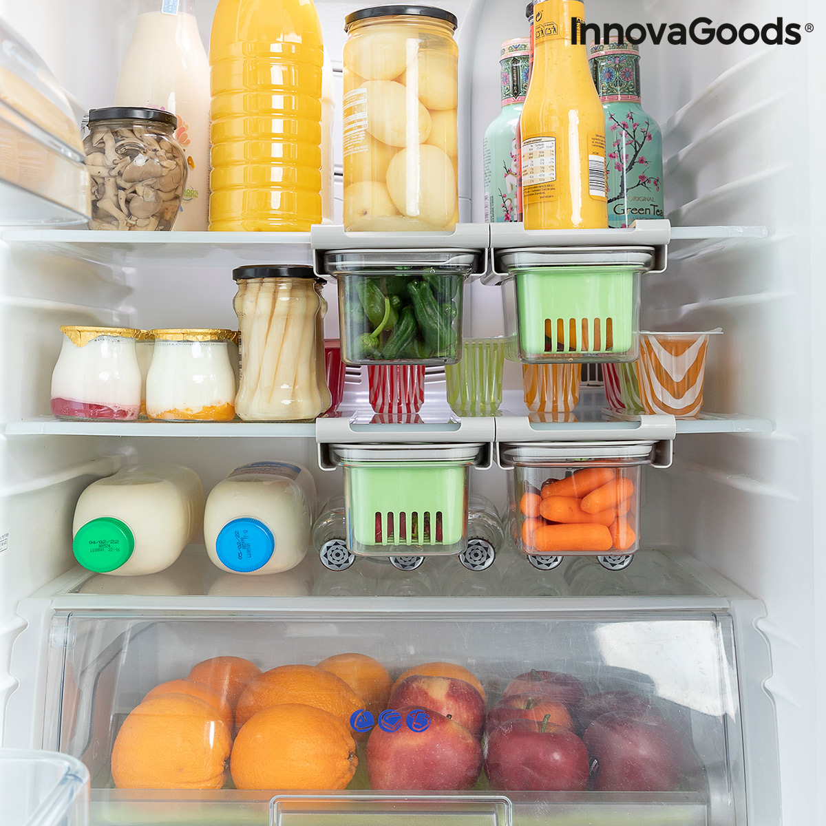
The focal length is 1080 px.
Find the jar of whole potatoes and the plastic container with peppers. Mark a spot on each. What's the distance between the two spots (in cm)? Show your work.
Jar of whole potatoes: pixel (400, 120), depth ~ 83.7 cm
Plastic container with peppers: pixel (400, 306), depth ~ 86.2 cm
Gap in the image plane ~ 14.2 cm
Depth gap = 86.2 - 83.7 = 2.5 cm
Distance = sqrt(gap in the image plane**2 + depth gap**2) = sqrt(14.2**2 + 2.5**2) = 14.4 cm
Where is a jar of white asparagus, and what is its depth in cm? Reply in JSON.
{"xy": [280, 344], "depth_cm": 88.5}
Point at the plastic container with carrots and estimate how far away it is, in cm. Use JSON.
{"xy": [575, 496], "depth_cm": 88.6}
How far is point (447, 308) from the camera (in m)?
0.866
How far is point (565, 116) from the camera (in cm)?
85.2
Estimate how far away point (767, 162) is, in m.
0.877
